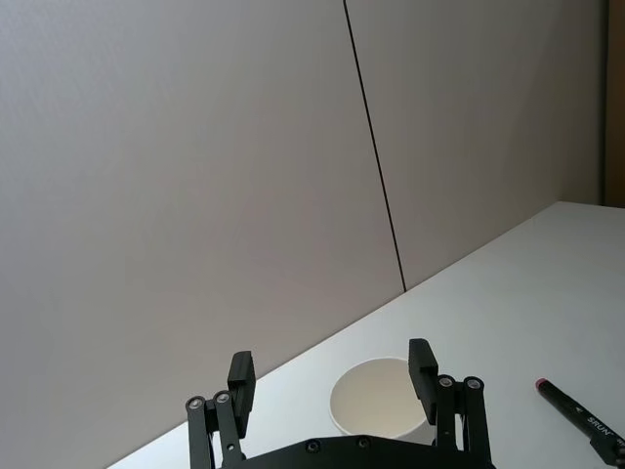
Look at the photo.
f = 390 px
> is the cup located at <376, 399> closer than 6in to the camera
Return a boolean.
false
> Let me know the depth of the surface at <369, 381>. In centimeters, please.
The camera is 34.7cm from the surface at <369, 381>.
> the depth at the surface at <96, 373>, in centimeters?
It's 49.1cm away.
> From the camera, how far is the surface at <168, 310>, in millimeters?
About 518mm.
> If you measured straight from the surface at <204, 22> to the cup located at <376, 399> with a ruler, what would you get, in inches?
About 18.0in apart.
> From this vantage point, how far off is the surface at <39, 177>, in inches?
That's 16.3in.
